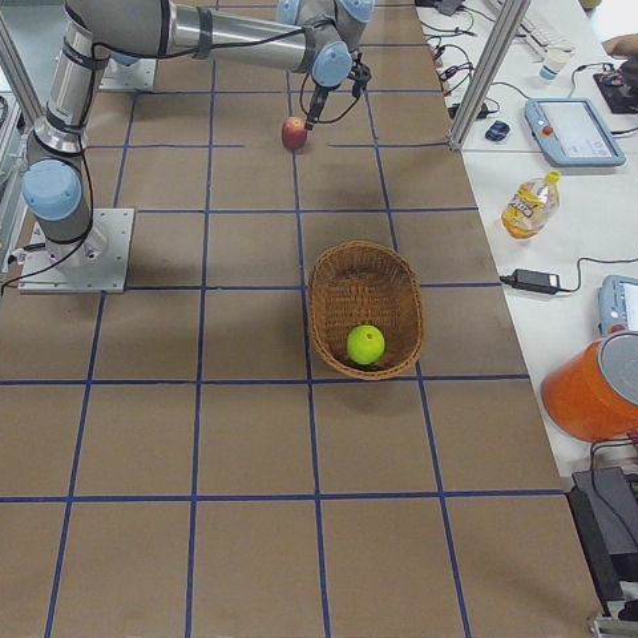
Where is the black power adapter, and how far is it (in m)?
(532, 281), 1.256 m
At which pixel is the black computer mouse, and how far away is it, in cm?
(499, 130), 152.9 cm
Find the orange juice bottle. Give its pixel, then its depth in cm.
(532, 208), 126.3 cm
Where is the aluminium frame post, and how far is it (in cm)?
(508, 25), 110.1 cm
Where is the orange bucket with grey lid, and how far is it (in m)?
(621, 383), 0.916 m
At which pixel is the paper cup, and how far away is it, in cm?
(554, 59), 162.3 cm
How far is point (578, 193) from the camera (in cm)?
142.5
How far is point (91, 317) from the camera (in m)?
1.145
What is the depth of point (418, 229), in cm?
126.4
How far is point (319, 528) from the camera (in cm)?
91.5
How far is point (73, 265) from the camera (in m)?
1.178
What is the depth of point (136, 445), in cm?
99.9
